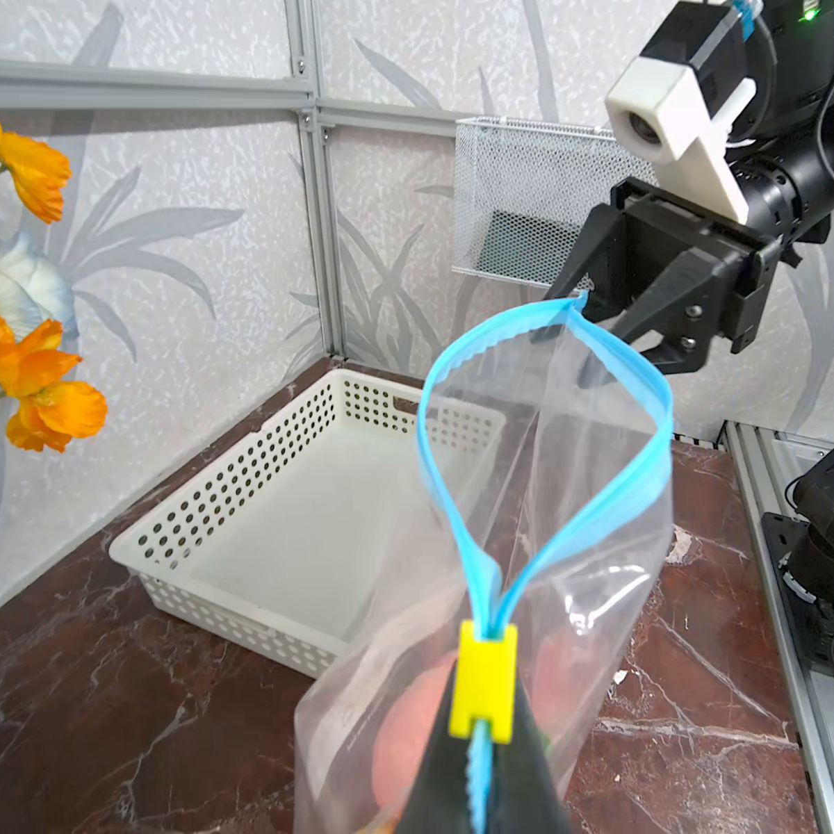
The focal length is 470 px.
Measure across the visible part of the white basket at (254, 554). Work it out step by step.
Real span ~ 33.6 cm
Opposite edges: (213, 632), (336, 369)
Span in the image = sqrt((336 - 213)**2 + (632 - 369)**2) = 290 px
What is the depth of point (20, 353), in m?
0.240
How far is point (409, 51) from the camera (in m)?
0.671
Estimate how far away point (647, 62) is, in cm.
18.4
